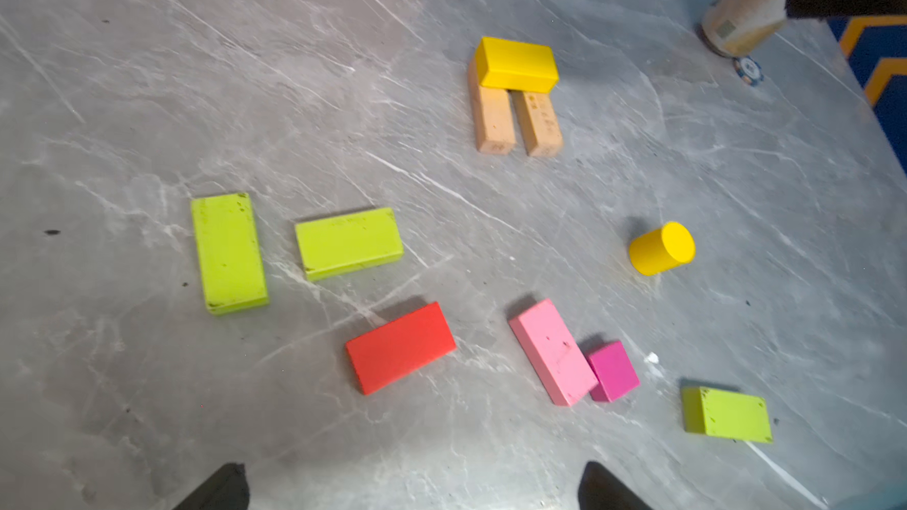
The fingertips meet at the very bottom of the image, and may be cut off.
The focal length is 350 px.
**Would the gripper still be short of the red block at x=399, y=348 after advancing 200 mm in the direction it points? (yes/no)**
no

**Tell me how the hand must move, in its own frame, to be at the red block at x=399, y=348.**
left: 6 mm, down: 32 mm and forward: 102 mm

